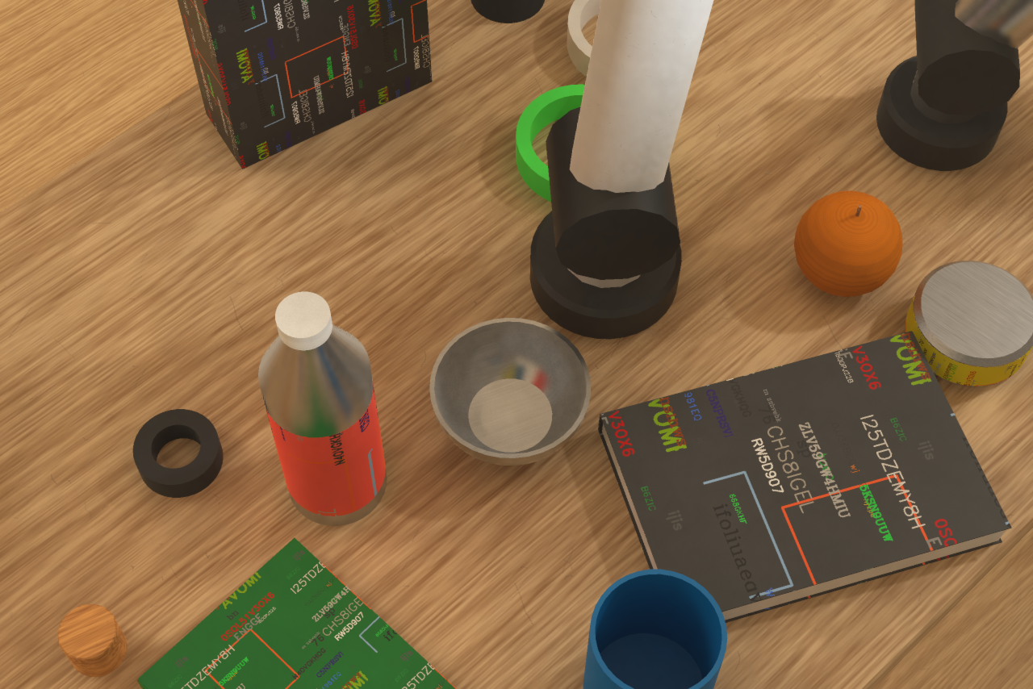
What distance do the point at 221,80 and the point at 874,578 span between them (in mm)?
546

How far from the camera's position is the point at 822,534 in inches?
39.38

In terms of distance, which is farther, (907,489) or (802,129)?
(802,129)

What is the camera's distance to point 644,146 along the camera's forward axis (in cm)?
95.1

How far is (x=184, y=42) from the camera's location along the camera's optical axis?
2.086 metres

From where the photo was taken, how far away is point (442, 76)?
1.222m

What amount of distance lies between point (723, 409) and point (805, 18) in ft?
1.231

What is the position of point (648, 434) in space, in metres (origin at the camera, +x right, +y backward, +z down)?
(0.086, -1.036, 0.059)

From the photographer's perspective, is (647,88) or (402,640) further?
(402,640)

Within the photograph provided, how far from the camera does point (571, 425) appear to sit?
103.9 cm

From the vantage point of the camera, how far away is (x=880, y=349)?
1070mm

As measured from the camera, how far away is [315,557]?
3.286ft

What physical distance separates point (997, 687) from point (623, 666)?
805mm

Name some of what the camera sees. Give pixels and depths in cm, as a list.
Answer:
- can (972, 323): 106.7 cm
- bowl (510, 390): 107.5 cm

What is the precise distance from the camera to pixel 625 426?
1.039 m

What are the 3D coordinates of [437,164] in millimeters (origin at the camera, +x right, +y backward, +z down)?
(-58, -1178, -133)

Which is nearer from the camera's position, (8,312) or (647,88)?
(647,88)

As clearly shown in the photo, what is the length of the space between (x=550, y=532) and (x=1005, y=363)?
1.059 ft
